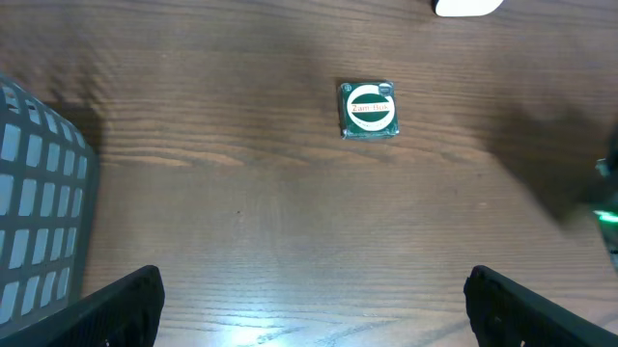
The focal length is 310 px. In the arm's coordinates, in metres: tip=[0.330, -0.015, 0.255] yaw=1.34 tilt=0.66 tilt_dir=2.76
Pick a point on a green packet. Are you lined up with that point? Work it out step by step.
Green packet: at (368, 110)
Spot straight below the gripper: (284, 248)
Error right in the picture ≈ 0.092 m
Error up in the picture ≈ 0.156 m
Picture right, in the arm's axes = (cos(yaw), sin(yaw)) = (cos(1.34), sin(1.34)) = (0.229, 0.973)
Picture up, in the arm's axes = (-sin(yaw), cos(yaw)) = (-0.973, 0.229)
Move = error right × picture right + error up × picture up = 0.092 × (0.229, 0.973) + 0.156 × (-0.973, 0.229) = (-0.131, 0.125) m
New position = tip + move = (0.330, -0.015) + (-0.131, 0.125) = (0.199, 0.110) m
Distance to move = √((-0.131)² + 0.125²) = 0.181 m
Lined up (within 0.02 m)? 0.181 ≥ 0.02, so no
